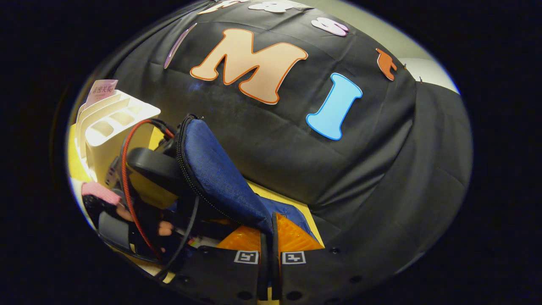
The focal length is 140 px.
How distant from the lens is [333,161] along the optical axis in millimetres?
508

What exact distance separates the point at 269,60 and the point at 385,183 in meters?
0.838

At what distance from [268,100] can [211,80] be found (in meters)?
0.233

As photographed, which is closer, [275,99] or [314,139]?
[275,99]

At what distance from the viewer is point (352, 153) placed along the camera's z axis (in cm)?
50.2

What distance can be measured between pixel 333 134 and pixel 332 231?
61.0 centimetres

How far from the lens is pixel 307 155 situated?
1.627 ft

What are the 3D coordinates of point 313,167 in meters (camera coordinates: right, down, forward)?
(0.160, 0.048, 0.513)

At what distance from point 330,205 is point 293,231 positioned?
600 mm

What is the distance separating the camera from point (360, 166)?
524 mm

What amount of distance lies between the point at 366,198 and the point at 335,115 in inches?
20.84

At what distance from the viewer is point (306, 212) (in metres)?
0.537

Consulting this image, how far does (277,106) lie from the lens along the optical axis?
0.437m

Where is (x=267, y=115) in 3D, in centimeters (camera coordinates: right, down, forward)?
(-1.8, -16.1, 44.7)

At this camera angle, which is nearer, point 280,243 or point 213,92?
point 280,243

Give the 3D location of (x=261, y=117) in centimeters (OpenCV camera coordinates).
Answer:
(-3.8, -15.2, 45.0)

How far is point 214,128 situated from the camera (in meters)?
0.464

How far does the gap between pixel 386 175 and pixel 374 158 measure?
17.6 cm

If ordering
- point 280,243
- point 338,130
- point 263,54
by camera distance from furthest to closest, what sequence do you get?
1. point 338,130
2. point 263,54
3. point 280,243

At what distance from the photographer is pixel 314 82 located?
0.408 meters

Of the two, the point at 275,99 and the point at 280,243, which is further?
the point at 275,99

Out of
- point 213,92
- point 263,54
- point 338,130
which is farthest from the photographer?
point 338,130

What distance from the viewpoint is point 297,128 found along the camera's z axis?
1.523 ft
